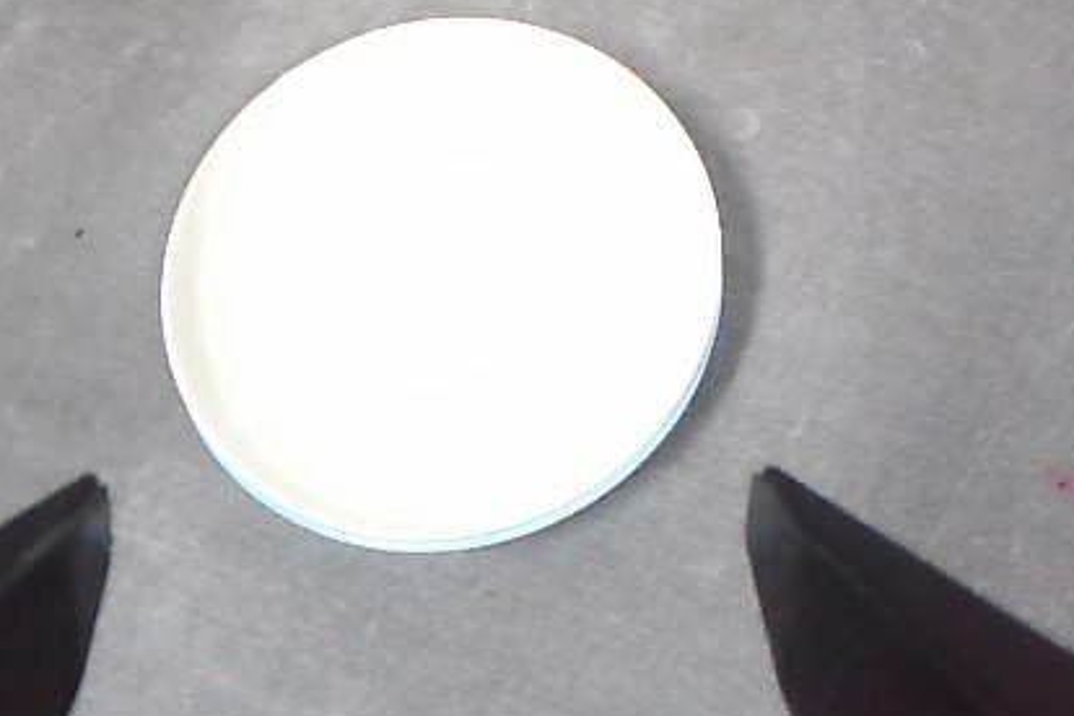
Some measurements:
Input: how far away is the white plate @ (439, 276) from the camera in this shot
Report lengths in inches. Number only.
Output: 17.5
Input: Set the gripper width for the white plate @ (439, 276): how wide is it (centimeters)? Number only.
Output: 20.8
